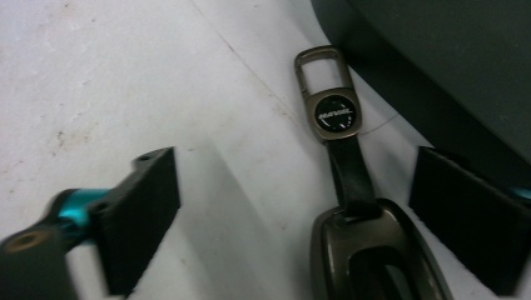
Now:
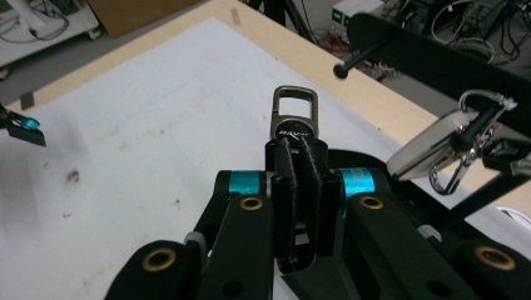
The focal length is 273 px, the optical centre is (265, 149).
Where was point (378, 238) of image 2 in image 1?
on the gripper
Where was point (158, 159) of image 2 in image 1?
out of view
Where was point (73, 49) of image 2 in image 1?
out of view
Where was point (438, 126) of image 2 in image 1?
out of view
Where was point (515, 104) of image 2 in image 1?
moved
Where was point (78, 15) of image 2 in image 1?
out of view
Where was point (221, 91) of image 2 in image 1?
out of view
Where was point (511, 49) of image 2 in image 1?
out of view
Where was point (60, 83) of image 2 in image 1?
out of view
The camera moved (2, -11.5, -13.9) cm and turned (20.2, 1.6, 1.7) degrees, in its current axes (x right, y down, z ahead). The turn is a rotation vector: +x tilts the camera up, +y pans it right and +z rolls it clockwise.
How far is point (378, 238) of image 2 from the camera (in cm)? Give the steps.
In image 1: it moves with the camera, so can't triangulate
Depth by eye: about 5.7 cm
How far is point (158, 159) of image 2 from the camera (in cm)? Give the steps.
In image 1: out of view, so can't triangulate
Depth by eye: about 35.3 cm
